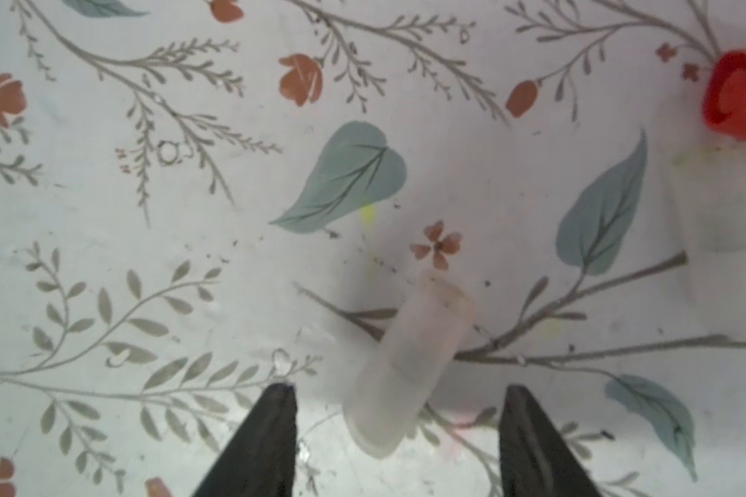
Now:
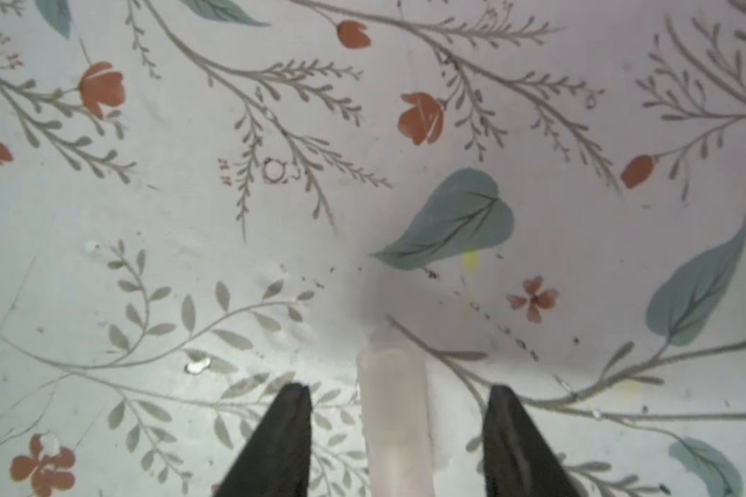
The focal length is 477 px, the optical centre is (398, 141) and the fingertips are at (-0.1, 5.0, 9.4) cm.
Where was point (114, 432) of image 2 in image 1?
[47, 436]
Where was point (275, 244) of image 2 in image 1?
[177, 226]
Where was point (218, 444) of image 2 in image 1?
[147, 437]
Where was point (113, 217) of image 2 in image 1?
[26, 220]
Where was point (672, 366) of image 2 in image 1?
[592, 298]
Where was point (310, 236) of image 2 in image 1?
[210, 212]
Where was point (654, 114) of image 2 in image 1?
[529, 38]
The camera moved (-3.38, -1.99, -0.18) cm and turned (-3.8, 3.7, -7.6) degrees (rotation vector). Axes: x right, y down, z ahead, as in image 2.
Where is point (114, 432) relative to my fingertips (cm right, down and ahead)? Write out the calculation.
Same point in image 1: (47, 436)
Lens distortion: small
Corrected for the turn = (47, 436) rotated by (3.8, -3.7, 7.6) degrees = (-24, 357)
Shift in x = -24 − 114 = -138 px
Pixels from centre = -24 − 398 = -422 px
Depth = (focal length × move right − pixels from centre × move ahead) ÷ shift = (477 × (-3.38) − (-422) × (-0.18)) ÷ (-138) = (-1612.26 − 75.96) ÷ (-138) = -1688.22 ÷ (-138) = 12.2 cm
Right of the camera ≈ -7.3 cm
Down from the camera ≈ 7.0 cm
Offset = (right, down, depth) − fingertips = (-7.3, 7.0, 12.2) − (-0.1, 5.0, 9.4) = (-7.2, 2.0, 2.8) cm
Would closing now pinch that exact spot? no
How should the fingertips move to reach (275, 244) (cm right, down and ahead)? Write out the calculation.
Same point in image 1: (177, 226)
Lens distortion: small
Corrected for the turn = (177, 226) rotated by (3.8, -3.7, 7.6) degrees = (133, 163)
Shift in x = 133 − 275 = -142 px
Pixels from centre = 133 − 398 = -265 px
Depth = (focal length × move right − pixels from centre × move ahead) ÷ shift = (477 × (-3.38) − (-265) × (-0.18)) ÷ (-142) = (-1612.26 − 47.7) ÷ (-142) = -1659.96 ÷ (-142) = 11.7 cm
Right of the camera = (x − centre x) × depth ÷ focal length = (275 − 398) × 11.7 ÷ 477 = -3.0 cm
Down from the camera = (y − centre y) × depth ÷ focal length = (244 − 141) × 11.7 ÷ 477 = 2.5 cm
Offset = (right, down, depth) − fingertips = (-3.0, 2.5, 11.7) − (-0.1, 5.0, 9.4) = (-2.9, -2.5, 2.3) cm
Would closing now pinch that exact spot? no
